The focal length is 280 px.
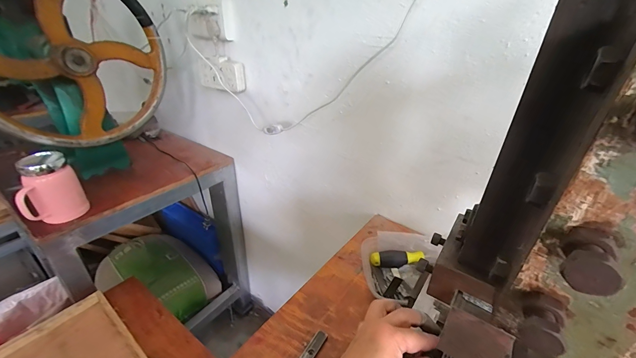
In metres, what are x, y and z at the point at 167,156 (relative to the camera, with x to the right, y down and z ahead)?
(-0.500, -0.074, 0.937)

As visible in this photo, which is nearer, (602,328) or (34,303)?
(602,328)

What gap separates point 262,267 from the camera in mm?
1196

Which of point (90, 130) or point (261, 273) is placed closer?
point (90, 130)

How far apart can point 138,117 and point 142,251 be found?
2.060 ft

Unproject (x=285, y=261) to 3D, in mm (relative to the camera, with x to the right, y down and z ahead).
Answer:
(-138, 355, 1210)

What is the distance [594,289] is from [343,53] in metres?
0.548

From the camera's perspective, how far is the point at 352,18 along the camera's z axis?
1.736 feet

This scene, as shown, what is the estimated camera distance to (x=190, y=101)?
969 millimetres

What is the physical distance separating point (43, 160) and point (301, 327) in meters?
0.639

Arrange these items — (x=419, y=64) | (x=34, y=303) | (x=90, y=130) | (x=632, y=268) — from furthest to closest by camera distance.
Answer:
(x=34, y=303) → (x=90, y=130) → (x=419, y=64) → (x=632, y=268)

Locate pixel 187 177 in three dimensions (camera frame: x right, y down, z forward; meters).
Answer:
(-0.377, -0.004, 0.812)

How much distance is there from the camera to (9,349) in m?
0.524

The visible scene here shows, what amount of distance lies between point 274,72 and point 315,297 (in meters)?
0.514

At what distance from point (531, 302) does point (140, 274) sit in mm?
1191

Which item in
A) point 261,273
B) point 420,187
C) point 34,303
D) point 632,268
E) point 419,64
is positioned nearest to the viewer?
point 632,268

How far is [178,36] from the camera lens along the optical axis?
88.4 cm

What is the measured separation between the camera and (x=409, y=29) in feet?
1.559

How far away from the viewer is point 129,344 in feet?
1.754

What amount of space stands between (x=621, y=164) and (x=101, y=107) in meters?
0.845

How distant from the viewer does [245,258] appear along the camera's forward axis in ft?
3.749

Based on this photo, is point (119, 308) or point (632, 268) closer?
point (632, 268)

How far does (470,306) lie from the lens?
0.218 meters
